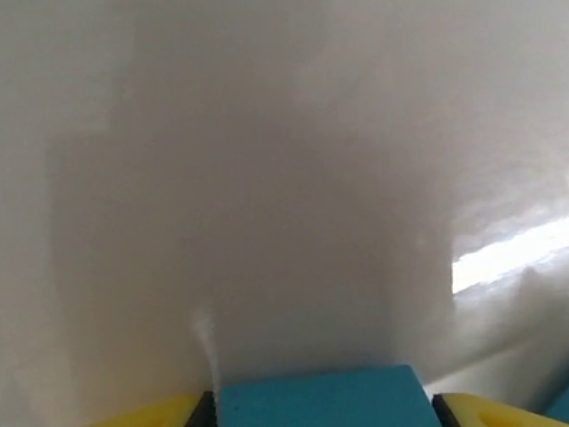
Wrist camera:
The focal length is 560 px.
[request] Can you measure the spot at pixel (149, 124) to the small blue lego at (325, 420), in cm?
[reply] 4.9 centimeters.
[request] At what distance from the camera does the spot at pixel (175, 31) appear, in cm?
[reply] 7.3 centimeters.
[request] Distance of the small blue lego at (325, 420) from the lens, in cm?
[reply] 8.2 centimeters.
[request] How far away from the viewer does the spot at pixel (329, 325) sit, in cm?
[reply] 9.3 centimeters.
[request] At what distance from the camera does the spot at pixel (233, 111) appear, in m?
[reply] 0.078 meters.
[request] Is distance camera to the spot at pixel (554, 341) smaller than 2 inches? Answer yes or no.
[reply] No.
